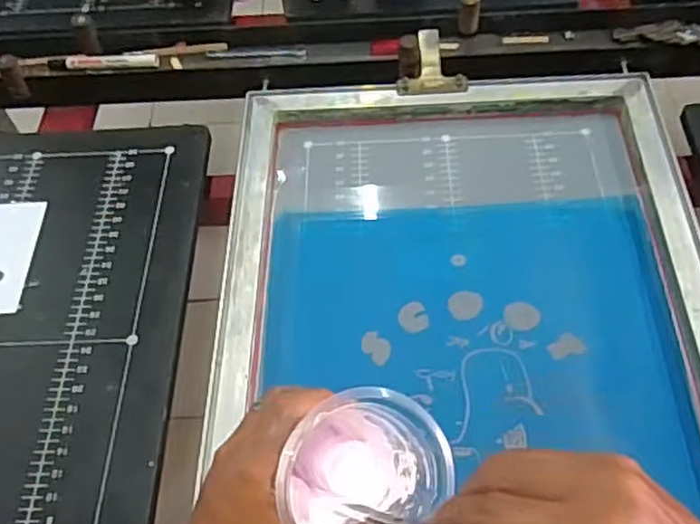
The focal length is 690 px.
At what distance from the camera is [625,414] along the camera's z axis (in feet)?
2.00

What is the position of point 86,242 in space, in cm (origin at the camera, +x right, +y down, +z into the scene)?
(-28.9, -2.2, 76.1)

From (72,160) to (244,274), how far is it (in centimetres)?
30.2

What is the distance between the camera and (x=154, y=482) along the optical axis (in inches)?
23.57

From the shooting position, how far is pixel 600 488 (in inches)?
9.89

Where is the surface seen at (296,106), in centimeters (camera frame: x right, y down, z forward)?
(-6.4, -18.8, 83.5)

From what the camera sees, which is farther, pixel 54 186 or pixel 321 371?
pixel 54 186

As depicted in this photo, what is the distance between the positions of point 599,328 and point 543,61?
38.8 cm

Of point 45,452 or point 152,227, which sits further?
point 152,227

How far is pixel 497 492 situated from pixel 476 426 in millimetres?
341

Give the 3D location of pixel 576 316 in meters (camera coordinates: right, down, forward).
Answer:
(0.221, 0.053, 0.668)

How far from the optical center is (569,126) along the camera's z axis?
31.95 inches

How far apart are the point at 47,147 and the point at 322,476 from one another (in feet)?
2.17

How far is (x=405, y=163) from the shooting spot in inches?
31.10

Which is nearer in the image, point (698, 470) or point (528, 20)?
point (698, 470)

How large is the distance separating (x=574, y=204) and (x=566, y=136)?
0.10 meters

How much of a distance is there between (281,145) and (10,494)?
460mm

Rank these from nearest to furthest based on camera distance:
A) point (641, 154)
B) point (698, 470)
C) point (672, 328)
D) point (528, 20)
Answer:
1. point (698, 470)
2. point (672, 328)
3. point (641, 154)
4. point (528, 20)

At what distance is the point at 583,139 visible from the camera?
0.80 metres

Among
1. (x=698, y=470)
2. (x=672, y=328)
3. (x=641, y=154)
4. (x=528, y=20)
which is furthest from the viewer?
(x=528, y=20)

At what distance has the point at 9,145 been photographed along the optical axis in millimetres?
870

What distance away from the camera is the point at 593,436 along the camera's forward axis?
1.985 ft

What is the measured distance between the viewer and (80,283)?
0.72 m
